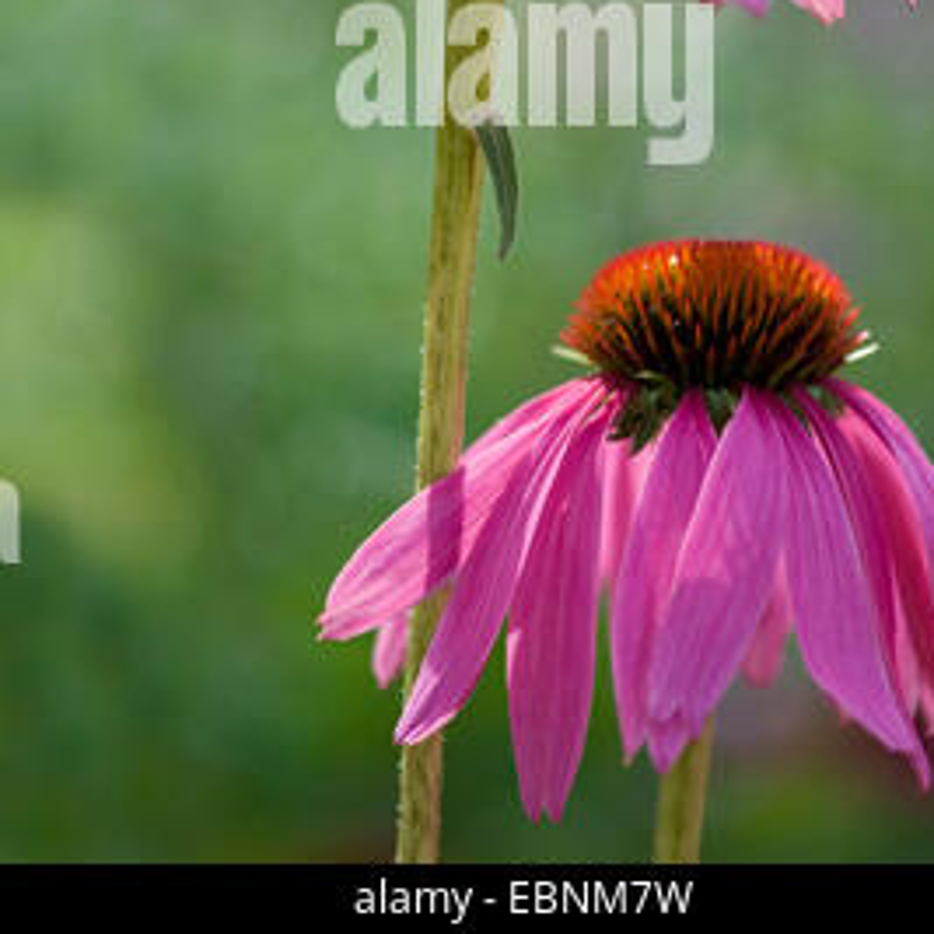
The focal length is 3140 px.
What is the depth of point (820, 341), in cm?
34.8
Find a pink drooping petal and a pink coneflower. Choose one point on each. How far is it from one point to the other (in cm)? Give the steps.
Pink drooping petal: at (557, 627), depth ≈ 32.2 cm
Pink coneflower: at (694, 529), depth ≈ 31.5 cm
Offset in the image plane ≈ 1.8 cm
Depth offset = 32.2 − 31.5 = 0.7 cm
Straight-line distance = √(offset in the image plane² + depth offset²) = √(1.8² + 0.7²) = 1.9 cm
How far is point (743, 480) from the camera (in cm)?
31.9
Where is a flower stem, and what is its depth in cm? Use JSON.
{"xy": [446, 365], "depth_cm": 30.9}
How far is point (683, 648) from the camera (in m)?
0.304
